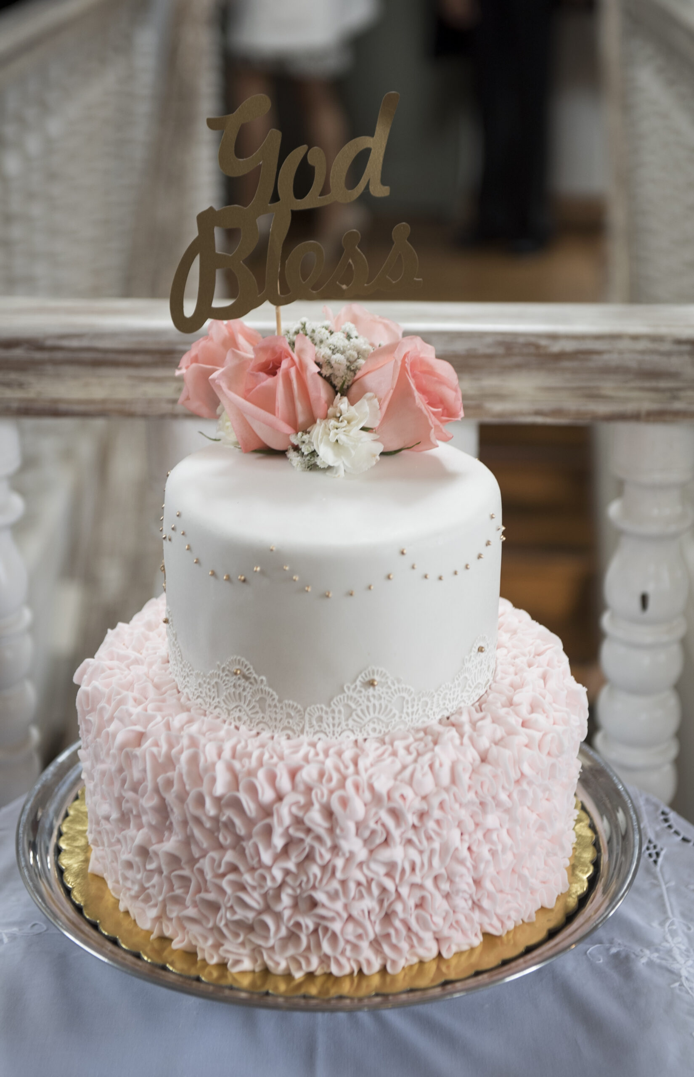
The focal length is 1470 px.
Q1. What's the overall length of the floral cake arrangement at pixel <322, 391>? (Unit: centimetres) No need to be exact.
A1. Roughly 14 centimetres.

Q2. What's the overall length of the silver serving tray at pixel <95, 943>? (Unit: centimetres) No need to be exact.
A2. Roughly 31 centimetres.

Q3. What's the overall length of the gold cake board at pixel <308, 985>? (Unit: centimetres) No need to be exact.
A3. Roughly 24 centimetres.

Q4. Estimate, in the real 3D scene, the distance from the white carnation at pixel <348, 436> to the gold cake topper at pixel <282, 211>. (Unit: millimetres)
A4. Roughly 113 millimetres.

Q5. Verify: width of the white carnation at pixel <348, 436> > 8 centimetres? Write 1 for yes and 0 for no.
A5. 0

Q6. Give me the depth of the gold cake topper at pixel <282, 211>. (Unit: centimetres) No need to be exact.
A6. Roughly 70 centimetres.

